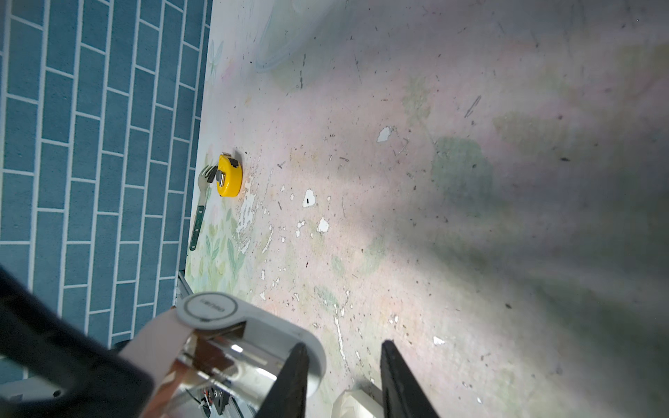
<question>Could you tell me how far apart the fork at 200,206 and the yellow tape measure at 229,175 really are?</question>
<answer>About 19.8 centimetres</answer>
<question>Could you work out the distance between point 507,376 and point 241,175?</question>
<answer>About 37.6 centimetres</answer>
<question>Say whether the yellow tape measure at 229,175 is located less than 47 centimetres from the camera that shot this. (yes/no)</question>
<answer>Yes</answer>
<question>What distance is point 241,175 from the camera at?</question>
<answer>About 37.3 centimetres</answer>
